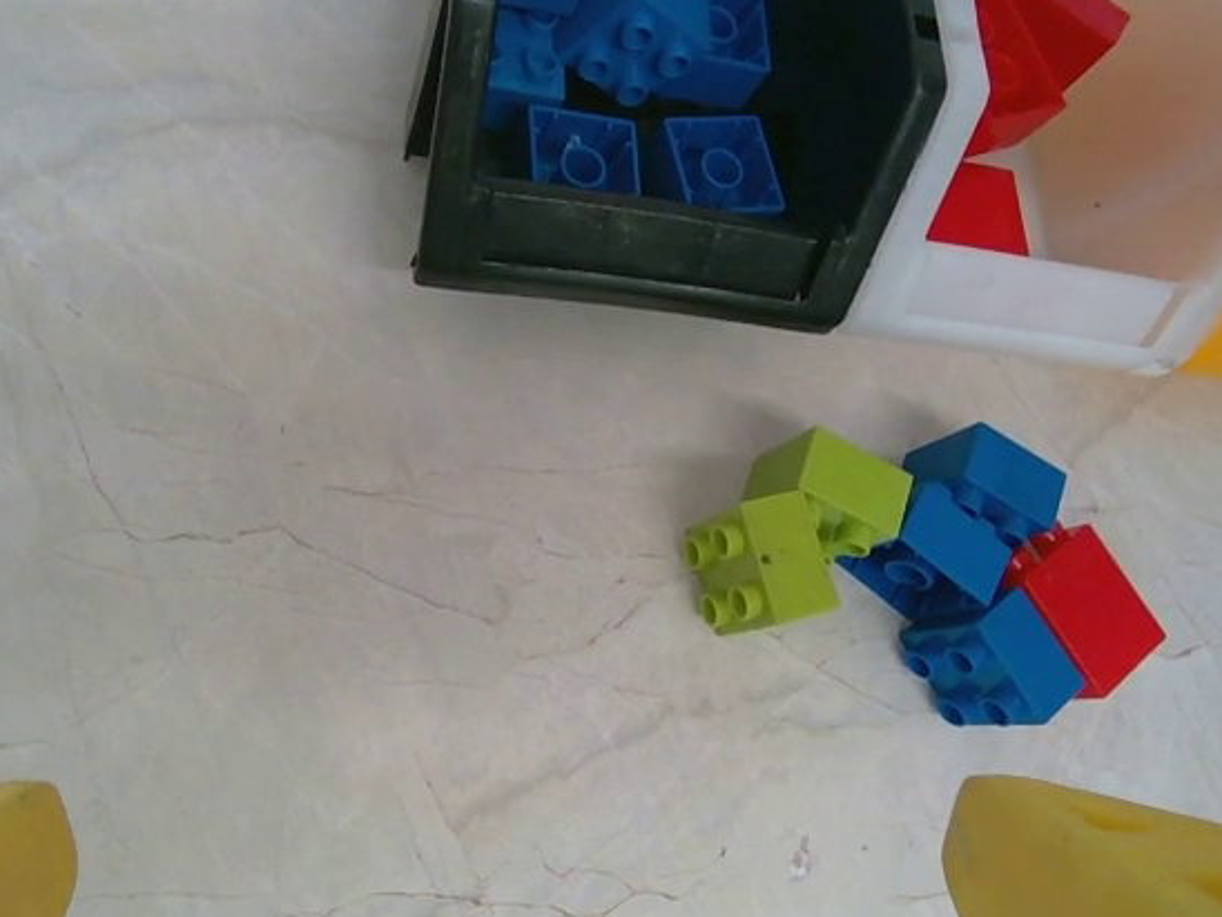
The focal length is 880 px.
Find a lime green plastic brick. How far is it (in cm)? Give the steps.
Pixel: (857, 491)
Endpoints: (759, 458), (898, 530)
Size in pixels = sqrt((898 - 759)^2 + (530 - 458)^2) = 157 px
Physical size: about 4.2 cm
Distance from the camera = focal length * physical size / size in pixels = 880 * 4.2 / 157 = 23.5 cm
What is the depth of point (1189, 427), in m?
0.310
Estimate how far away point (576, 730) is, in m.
0.227
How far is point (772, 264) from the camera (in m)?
0.232
